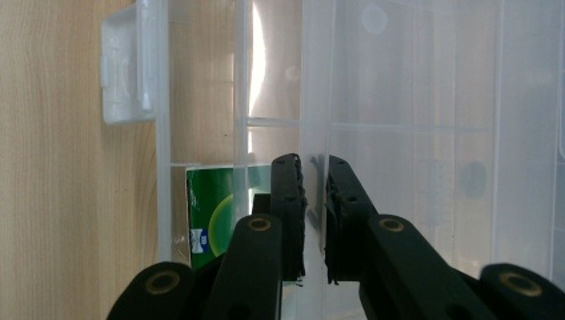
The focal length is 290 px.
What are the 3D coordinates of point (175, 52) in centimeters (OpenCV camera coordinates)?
(-9.1, -9.1, 24.7)

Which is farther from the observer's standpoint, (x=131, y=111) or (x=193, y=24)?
(x=193, y=24)

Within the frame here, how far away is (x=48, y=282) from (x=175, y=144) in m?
0.14

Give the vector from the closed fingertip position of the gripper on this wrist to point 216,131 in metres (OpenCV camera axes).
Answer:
(-0.067, -0.032, 0.147)

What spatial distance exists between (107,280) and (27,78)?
16.5cm

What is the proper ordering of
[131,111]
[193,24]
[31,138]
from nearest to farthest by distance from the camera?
[131,111]
[31,138]
[193,24]

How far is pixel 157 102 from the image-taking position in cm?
15.1

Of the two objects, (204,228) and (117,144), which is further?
(117,144)

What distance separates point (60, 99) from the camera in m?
0.22

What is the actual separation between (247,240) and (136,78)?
12.5 centimetres

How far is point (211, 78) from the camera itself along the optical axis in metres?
0.26

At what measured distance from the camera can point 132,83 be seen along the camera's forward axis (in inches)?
7.06

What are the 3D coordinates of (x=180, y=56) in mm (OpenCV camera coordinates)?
(-87, -89, 248)

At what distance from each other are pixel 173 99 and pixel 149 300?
21.9 centimetres

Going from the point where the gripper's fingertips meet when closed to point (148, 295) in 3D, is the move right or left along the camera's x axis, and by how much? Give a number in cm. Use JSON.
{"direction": "left", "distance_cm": 3.4}

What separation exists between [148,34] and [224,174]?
0.289ft

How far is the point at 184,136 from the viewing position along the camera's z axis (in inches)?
9.84

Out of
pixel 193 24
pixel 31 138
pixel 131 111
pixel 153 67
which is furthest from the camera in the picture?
pixel 193 24

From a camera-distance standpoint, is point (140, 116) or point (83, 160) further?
point (83, 160)

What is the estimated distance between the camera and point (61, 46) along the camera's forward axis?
21.9cm

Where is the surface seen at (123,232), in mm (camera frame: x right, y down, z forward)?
(-129, 59, 234)

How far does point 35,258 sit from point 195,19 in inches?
8.91

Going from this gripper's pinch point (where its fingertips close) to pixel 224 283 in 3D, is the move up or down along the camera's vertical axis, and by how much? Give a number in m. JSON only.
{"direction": "down", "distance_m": 0.017}

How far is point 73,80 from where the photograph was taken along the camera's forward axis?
22.1 centimetres

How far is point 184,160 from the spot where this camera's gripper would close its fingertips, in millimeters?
166

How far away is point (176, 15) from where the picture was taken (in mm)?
247

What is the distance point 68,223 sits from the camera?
220 millimetres
